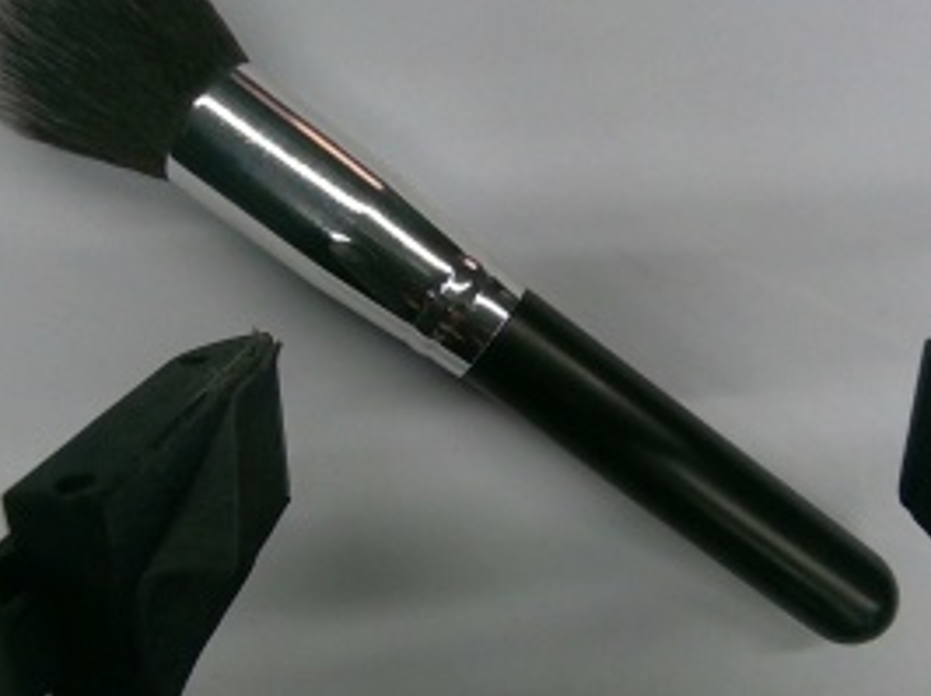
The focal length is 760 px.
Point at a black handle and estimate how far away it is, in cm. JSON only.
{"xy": [544, 368], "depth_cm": 11.0}
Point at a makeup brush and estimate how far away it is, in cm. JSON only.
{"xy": [103, 57], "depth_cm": 9.6}
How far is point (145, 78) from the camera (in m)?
0.10
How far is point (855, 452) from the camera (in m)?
0.13
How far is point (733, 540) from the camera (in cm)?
11.6
